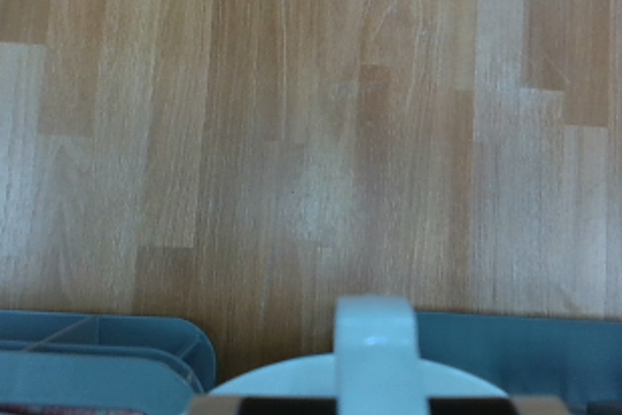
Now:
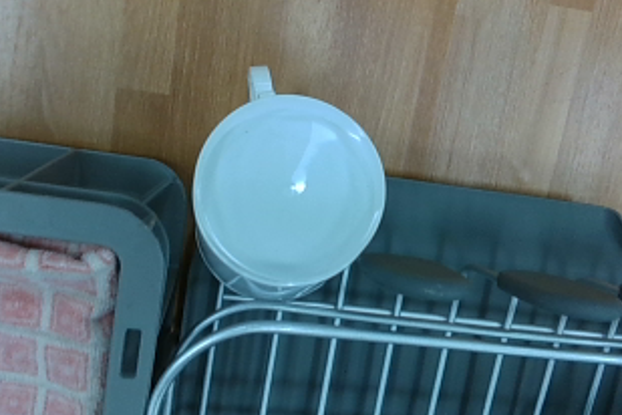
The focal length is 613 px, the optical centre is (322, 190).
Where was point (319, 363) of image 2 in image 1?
out of view
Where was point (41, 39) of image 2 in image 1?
[60, 204]
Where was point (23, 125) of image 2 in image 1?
[38, 296]
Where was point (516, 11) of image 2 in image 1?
[533, 133]
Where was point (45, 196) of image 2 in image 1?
[70, 354]
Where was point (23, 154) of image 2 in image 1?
[38, 325]
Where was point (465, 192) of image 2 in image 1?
[519, 321]
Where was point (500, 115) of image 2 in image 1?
[537, 238]
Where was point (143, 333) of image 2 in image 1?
out of view
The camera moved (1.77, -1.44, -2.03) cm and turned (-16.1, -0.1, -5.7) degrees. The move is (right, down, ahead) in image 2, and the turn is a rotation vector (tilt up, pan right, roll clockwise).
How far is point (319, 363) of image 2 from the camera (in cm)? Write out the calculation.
Match in image 1: out of view, so can't triangulate
Depth by eye ≈ 34.5 cm
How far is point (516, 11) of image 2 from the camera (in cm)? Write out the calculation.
Match in image 1: (533, 133)
Lens distortion: small
With the camera's turn undone = (533, 133) rotated by (16.1, 0.1, 5.7) degrees = (562, -27)
Shift in x = 562 − 516 = 46 px
Pixels from centre = 562 − 322 = 240 px
Depth = (focal length × move right − pixels from centre × move ahead) / shift = (613 × 1.77 − 240 × (-2.03)) / 46 = (1085.01 − (-487.2)) / 46 = 1572.21 / 46 = 34.2 cm
